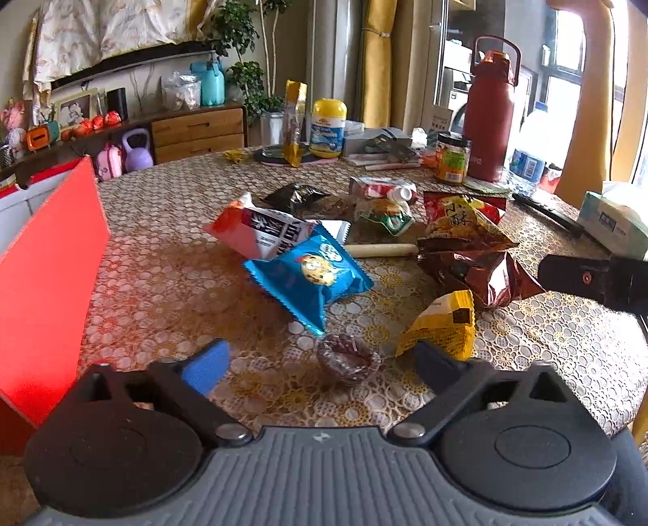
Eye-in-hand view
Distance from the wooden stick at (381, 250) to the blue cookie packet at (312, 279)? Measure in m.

0.105

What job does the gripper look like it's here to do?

It seems to be picking up or sorting the snack packets and wrappers scattered on the table.

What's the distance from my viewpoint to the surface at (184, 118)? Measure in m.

1.242

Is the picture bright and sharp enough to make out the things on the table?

Yes, daylight from the window side lights the table well and most items look reasonably clear.

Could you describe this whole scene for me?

A black two-fingered gripper faces a table with a lacy, patterned cover, where colorful snack packets and wrappers are scattered. Jars, a large red flask and other household items stand toward the back, and an open red box sits on the left. Behind the table are a wooden drawer unit, a green plant and a bright window area.

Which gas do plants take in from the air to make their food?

Carbon dioxide

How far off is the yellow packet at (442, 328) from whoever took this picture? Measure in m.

0.166

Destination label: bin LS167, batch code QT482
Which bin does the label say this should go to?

The label says it should go to bin LS167.

